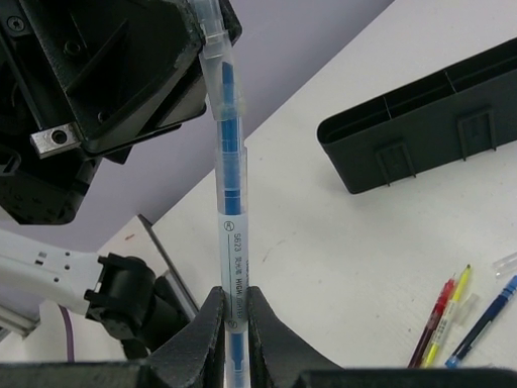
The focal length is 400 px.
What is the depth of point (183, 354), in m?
0.09
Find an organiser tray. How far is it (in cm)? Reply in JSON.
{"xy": [435, 118], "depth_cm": 43.7}
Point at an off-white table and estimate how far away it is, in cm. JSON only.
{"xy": [334, 265], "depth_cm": 49.4}
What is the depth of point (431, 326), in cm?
38.8
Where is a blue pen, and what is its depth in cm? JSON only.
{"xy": [486, 320], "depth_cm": 36.6}
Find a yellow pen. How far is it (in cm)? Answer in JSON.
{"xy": [453, 303], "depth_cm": 38.9}
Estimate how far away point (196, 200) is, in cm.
72.7
